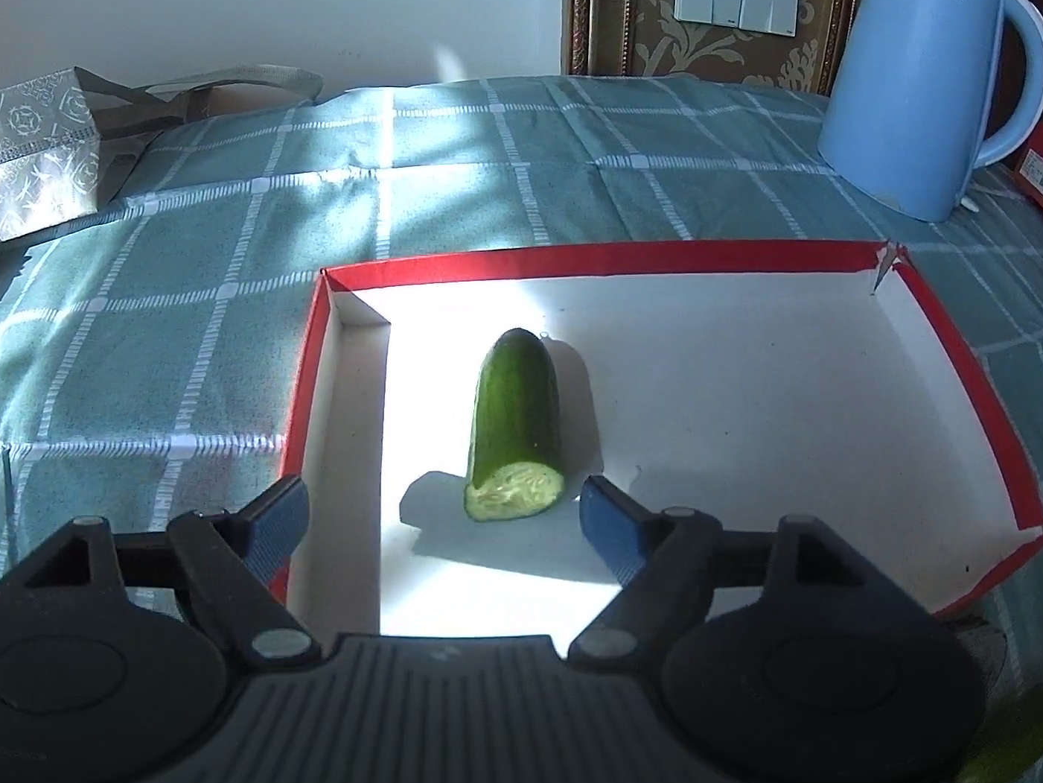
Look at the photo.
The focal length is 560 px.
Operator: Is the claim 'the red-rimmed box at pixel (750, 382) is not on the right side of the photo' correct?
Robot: no
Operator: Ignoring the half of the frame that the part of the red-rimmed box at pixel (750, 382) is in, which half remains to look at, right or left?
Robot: left
